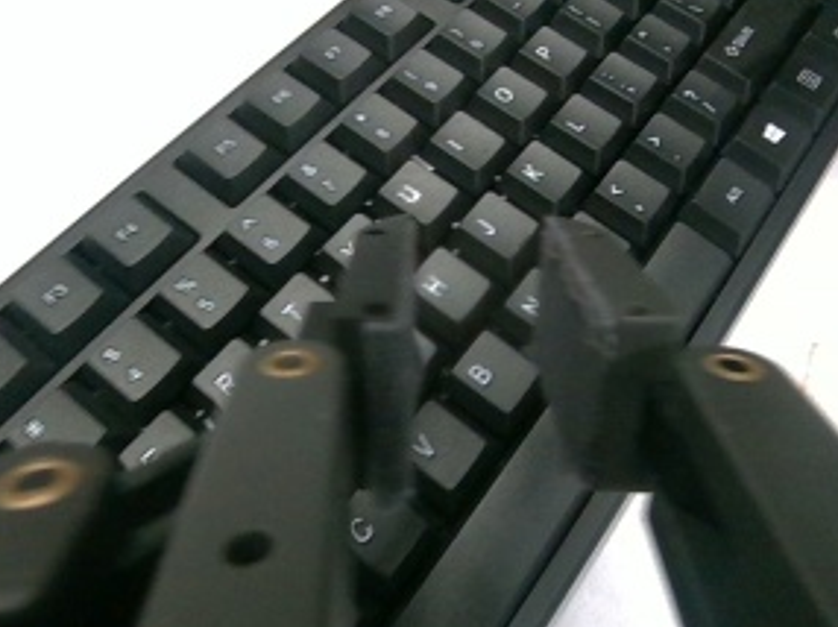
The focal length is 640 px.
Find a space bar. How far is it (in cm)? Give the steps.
Pixel: (452, 619)
Endpoints: (461, 533), (532, 584)
Apparent span = √((532 - 461)² + (584 - 533)²) = 87 px
Actual span ≈ 1.6 cm
Distance = focal length × actual span / apparent span = 640 × 1.6 / 87 = 11.8 cm
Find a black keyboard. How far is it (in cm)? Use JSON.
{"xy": [628, 104], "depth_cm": 15.8}
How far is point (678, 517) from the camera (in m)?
0.075
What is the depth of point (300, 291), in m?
0.131
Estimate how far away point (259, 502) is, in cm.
5.8
